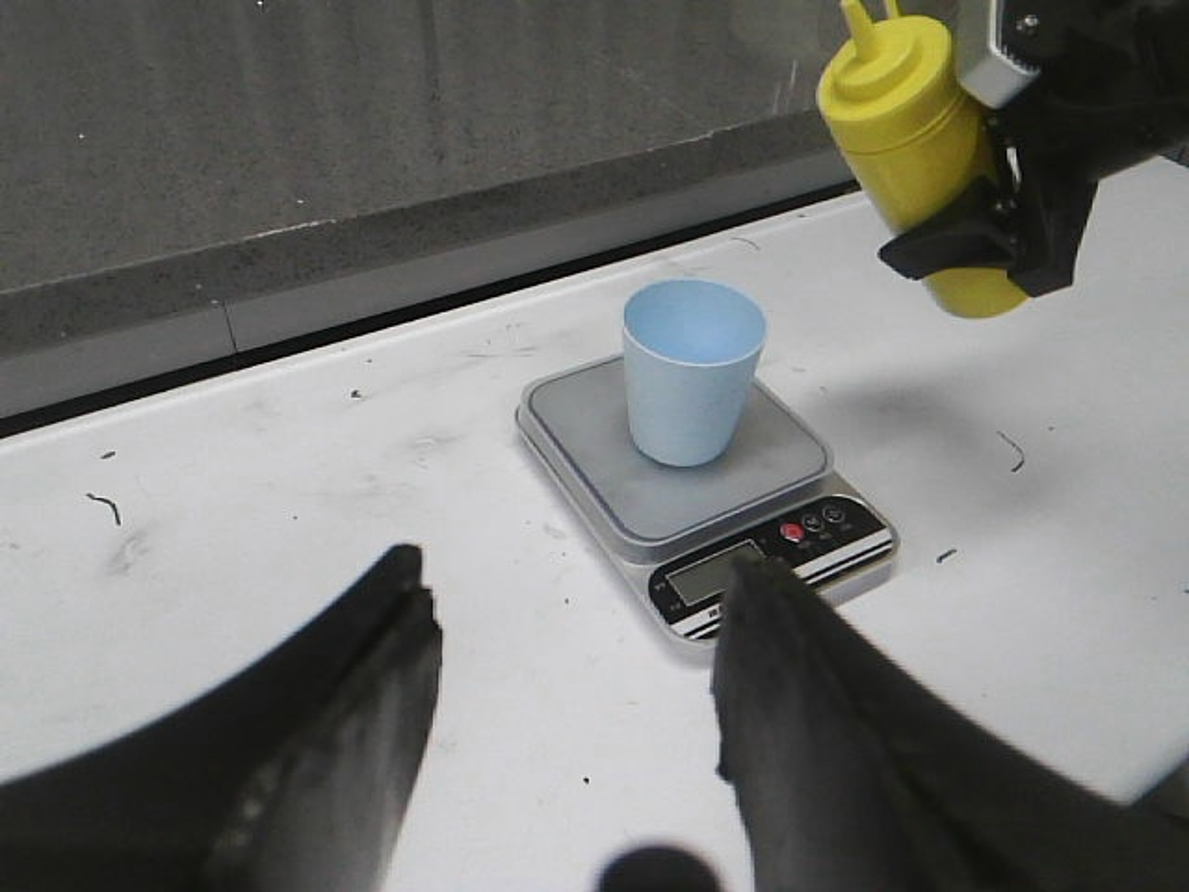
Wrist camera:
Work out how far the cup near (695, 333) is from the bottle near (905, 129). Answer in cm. 16.2 cm
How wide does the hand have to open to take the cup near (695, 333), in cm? 6.5 cm
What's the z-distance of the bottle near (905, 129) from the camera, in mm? 383 mm
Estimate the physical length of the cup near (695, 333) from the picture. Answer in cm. 10.0 cm
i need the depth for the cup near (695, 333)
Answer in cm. 50.7 cm
